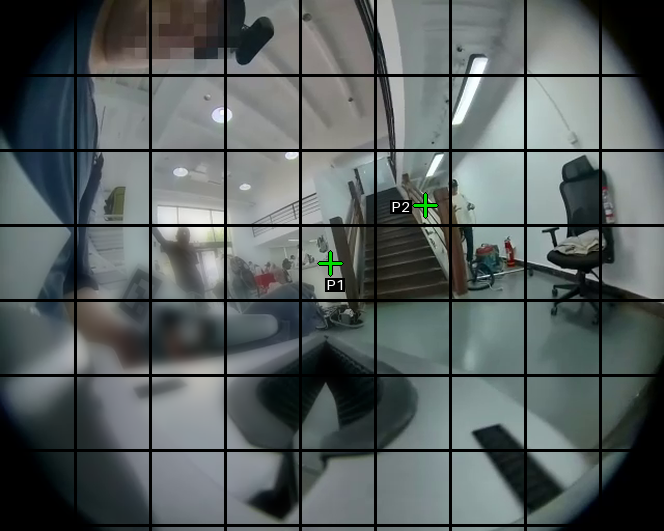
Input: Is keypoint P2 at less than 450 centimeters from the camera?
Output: Yep
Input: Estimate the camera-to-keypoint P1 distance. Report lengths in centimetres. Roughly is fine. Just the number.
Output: 238
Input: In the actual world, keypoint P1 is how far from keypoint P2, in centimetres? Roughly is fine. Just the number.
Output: 216
